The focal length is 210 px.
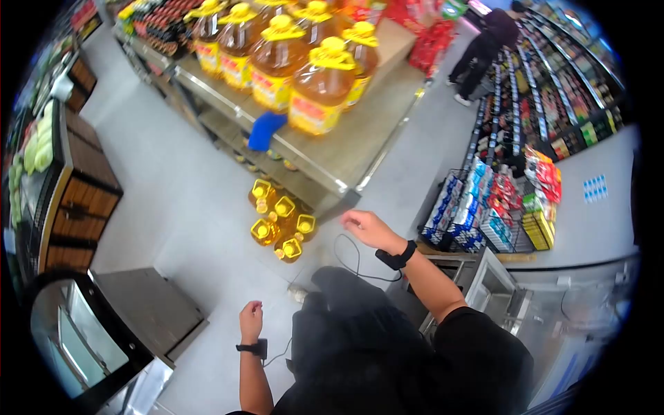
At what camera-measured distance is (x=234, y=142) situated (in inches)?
40.61

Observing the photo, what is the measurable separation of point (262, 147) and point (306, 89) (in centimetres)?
24.8

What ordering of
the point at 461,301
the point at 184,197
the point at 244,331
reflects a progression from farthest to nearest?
the point at 184,197
the point at 244,331
the point at 461,301

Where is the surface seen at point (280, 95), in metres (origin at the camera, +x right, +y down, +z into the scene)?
(-0.136, -0.298, 0.565)

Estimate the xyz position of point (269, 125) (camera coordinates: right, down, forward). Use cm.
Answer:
(-18.0, -22.7, 62.9)

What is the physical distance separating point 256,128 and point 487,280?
4.849 feet

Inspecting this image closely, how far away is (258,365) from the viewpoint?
0.41 metres

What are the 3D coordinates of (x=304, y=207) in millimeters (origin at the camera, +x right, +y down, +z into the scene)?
(-127, 64, 1271)

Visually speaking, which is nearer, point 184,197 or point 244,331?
point 244,331

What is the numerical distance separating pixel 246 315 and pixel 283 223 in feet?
2.19

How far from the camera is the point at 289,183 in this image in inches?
40.37

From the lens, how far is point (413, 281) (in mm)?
417

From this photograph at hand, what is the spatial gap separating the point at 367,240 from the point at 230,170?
45.25 inches

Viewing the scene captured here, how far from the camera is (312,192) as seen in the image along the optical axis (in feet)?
3.35

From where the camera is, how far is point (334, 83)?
452 mm

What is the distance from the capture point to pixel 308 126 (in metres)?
0.60

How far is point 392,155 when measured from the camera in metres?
1.72

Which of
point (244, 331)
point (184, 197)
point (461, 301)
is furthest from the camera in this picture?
point (184, 197)

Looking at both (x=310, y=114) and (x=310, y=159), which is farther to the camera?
(x=310, y=159)

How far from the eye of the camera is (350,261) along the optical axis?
1319 millimetres

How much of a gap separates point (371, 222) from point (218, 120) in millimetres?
996

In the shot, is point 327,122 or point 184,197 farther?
point 184,197

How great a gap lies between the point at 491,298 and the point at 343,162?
54.06 inches
